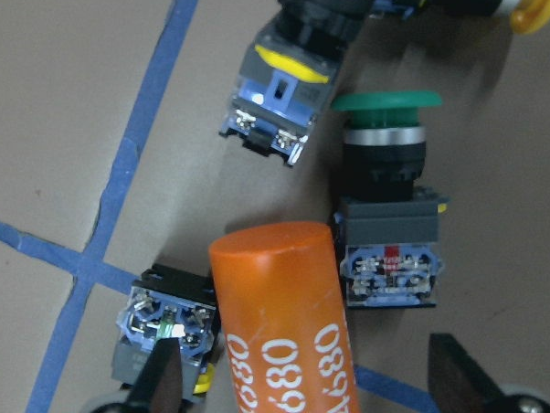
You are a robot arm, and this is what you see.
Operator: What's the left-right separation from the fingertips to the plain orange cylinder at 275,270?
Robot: Left 1.0 cm.
